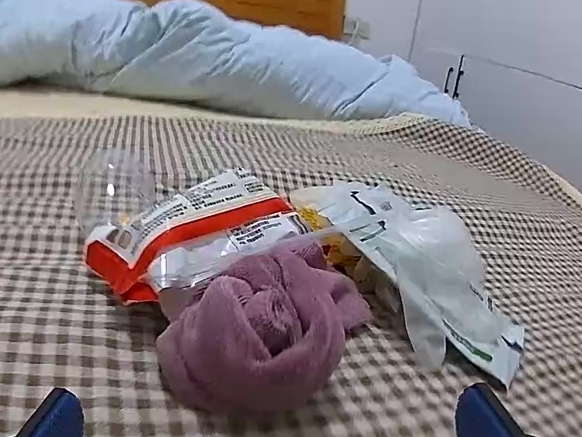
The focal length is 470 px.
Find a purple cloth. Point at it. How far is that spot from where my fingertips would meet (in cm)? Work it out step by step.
Where the fingertips would meet: pixel (266, 382), depth: about 13.1 cm
Purple cloth: pixel (258, 345), depth: about 17.4 cm
Ahead = object depth - fingertip depth = 17.4 - 13.1 = 4.3 cm
Right of the fingertips: about -0.3 cm
Down from the fingertips: about -0.3 cm
Distance = sqrt(ahead^2 + right^2 + down^2) = sqrt(4.3^2 + (-0.3)^2 + (-0.3)^2) = 4.3 cm
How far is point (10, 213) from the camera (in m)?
0.36
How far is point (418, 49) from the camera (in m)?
2.07
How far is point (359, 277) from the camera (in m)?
0.31
